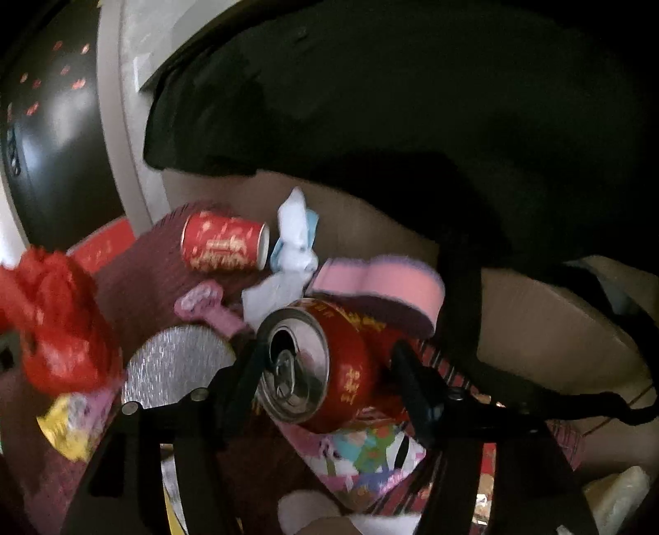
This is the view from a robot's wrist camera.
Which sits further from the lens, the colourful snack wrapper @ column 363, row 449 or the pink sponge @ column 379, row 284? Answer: The pink sponge.
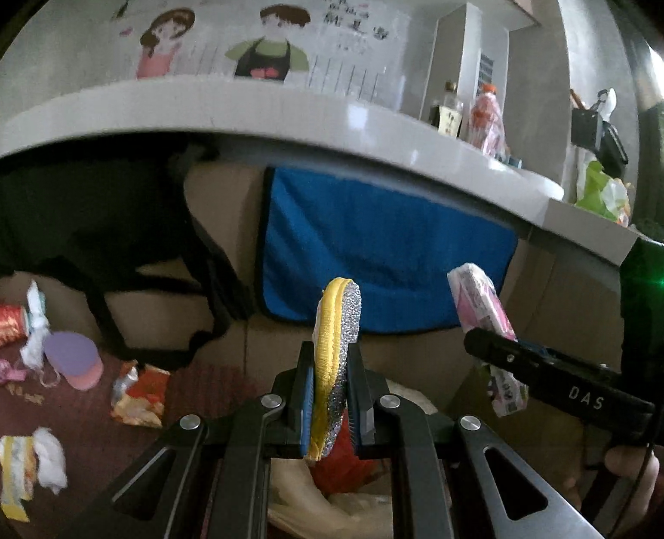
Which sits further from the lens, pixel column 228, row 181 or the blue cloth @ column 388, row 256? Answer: The blue cloth @ column 388, row 256.
